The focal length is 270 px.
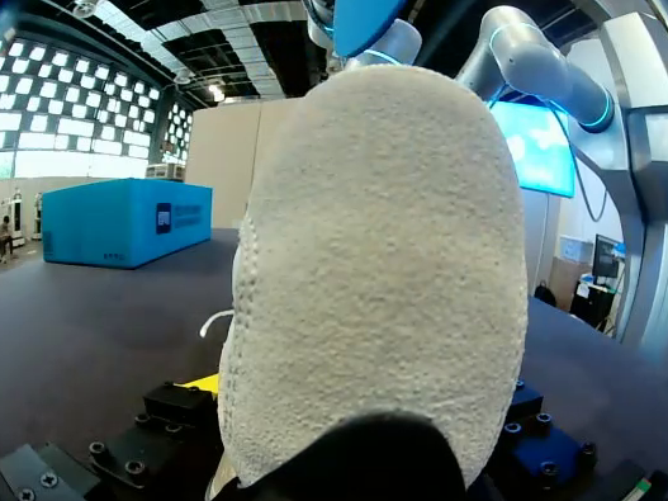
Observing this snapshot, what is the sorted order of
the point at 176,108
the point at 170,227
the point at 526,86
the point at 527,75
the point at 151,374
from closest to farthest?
the point at 151,374 < the point at 527,75 < the point at 526,86 < the point at 170,227 < the point at 176,108

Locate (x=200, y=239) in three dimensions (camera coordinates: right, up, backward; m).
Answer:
(-0.331, 0.033, -0.609)

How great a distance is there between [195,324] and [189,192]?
0.423m

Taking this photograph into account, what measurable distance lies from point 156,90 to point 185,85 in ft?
2.662

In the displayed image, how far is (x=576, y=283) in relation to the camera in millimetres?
1816

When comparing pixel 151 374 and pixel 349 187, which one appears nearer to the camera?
pixel 349 187

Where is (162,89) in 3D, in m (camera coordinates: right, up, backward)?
(-4.377, 4.190, -4.885)

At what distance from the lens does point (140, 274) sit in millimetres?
311

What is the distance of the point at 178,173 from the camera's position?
3645 mm

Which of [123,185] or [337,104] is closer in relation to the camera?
[337,104]

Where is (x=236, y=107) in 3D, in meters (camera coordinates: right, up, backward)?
(-0.977, 1.439, -2.279)

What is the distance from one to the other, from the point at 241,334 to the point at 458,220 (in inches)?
1.90

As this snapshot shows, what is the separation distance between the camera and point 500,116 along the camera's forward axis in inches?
58.70

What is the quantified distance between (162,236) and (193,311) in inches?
11.11

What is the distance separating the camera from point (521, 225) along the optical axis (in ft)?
0.166

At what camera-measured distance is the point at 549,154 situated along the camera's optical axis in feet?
4.343

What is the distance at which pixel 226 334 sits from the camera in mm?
192

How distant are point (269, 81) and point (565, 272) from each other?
649.1 cm

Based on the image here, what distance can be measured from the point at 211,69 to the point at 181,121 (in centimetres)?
167.5

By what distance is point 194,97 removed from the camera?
5.573 meters

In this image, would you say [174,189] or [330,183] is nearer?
[330,183]

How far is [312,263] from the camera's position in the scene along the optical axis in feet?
0.158

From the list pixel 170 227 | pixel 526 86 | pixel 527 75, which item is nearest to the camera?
pixel 527 75
